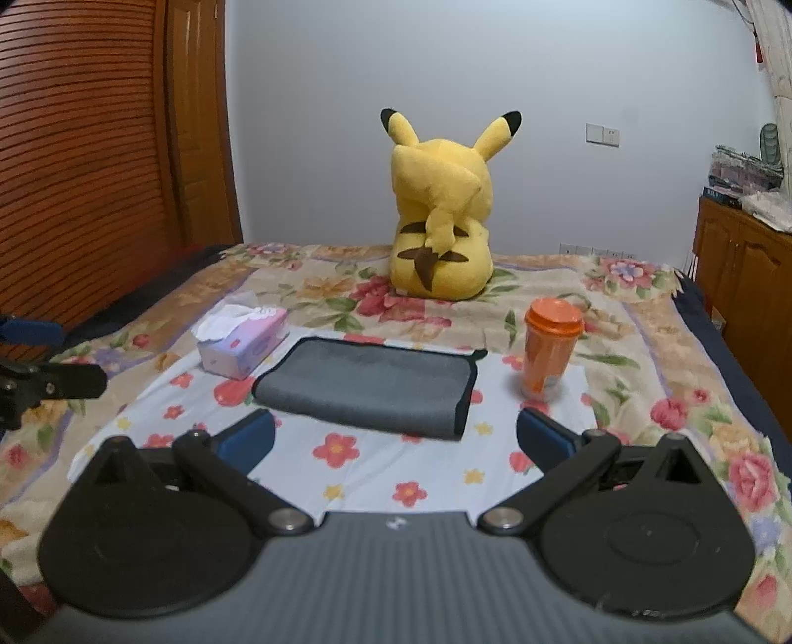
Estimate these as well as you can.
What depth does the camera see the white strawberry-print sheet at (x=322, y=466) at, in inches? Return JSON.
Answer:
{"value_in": 16}
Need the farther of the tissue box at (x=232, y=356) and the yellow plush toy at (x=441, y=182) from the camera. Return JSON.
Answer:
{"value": "yellow plush toy"}
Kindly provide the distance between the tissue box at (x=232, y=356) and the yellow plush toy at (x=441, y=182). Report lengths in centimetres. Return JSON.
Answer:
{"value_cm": 51}
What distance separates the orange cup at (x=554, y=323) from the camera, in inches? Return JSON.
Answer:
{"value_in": 17}
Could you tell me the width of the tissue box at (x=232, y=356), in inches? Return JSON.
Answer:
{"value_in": 3}
